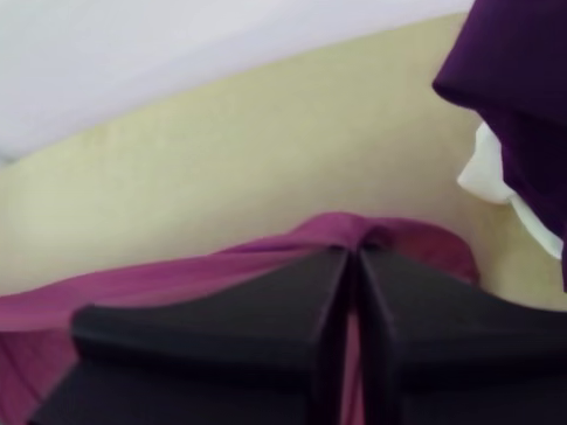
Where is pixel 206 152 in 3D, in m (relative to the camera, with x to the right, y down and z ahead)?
(-0.056, -0.042, 0.283)

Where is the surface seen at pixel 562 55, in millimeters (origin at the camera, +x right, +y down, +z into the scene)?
(49, -27, 55)

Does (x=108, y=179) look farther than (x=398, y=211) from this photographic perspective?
Yes

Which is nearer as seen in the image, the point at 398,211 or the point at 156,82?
the point at 398,211

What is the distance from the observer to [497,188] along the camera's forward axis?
6.24 inches

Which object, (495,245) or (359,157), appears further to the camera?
(359,157)

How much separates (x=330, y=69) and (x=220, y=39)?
0.161 m

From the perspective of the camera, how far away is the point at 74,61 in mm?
380

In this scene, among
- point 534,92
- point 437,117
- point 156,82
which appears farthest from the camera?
point 156,82

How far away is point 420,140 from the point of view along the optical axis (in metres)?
0.217

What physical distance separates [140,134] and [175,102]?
0.141 feet

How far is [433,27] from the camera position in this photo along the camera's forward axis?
0.223m

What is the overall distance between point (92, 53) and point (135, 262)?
23.0 cm

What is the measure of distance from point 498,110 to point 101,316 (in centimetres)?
7.8

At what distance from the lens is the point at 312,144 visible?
24.7cm

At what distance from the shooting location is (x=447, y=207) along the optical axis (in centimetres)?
20.5

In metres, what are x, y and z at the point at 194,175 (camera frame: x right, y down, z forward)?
(-0.064, -0.025, 0.285)

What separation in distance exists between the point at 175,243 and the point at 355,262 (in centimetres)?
21.4

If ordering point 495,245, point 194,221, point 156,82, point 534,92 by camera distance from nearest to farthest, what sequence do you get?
point 534,92
point 495,245
point 194,221
point 156,82

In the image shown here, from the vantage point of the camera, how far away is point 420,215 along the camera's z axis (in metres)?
0.211

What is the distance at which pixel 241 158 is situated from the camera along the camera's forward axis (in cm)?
26.9

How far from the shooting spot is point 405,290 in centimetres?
6.3

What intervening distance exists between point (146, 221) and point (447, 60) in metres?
0.269
